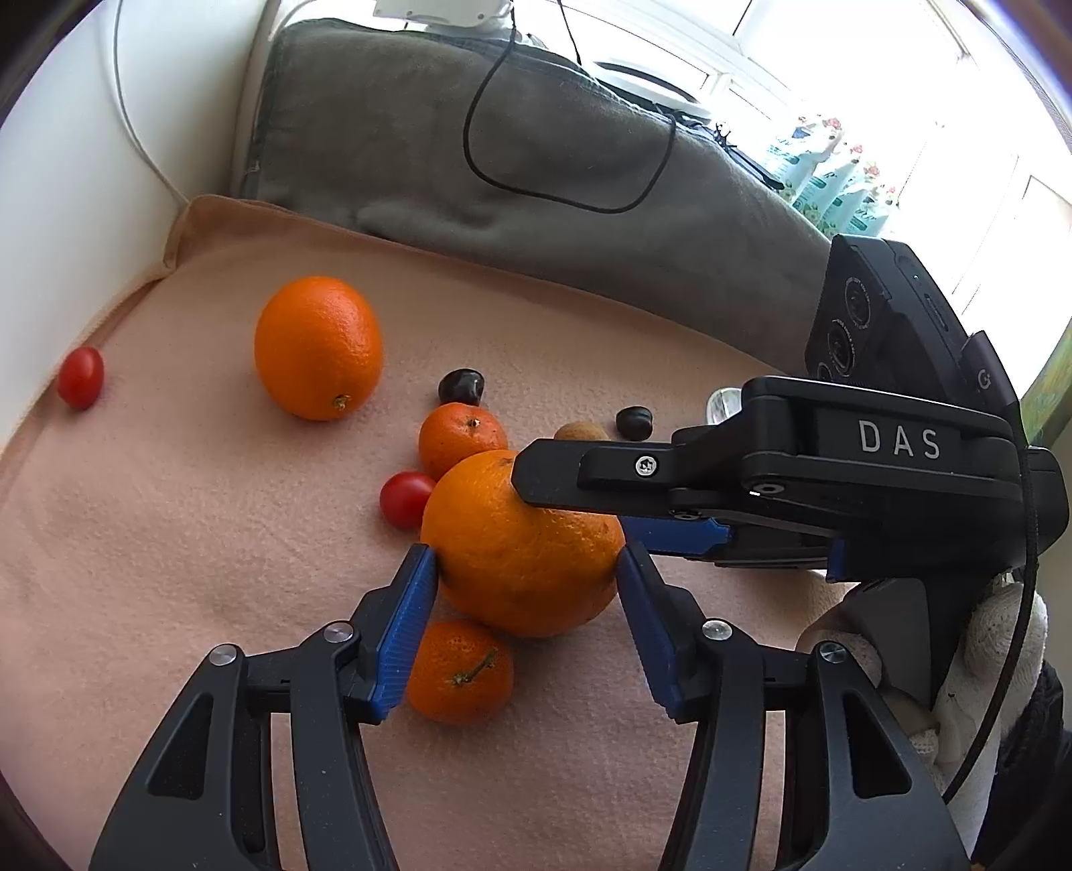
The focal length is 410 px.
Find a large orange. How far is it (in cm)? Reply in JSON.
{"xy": [522, 569], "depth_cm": 10.9}
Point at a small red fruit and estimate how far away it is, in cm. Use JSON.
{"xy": [403, 497], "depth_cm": 15.5}
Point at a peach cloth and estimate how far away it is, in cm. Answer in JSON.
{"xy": [184, 545], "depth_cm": 11.4}
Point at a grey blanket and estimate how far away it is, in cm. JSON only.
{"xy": [355, 143], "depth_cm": 24.0}
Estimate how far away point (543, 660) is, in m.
0.14
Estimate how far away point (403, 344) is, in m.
0.24
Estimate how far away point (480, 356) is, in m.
0.26
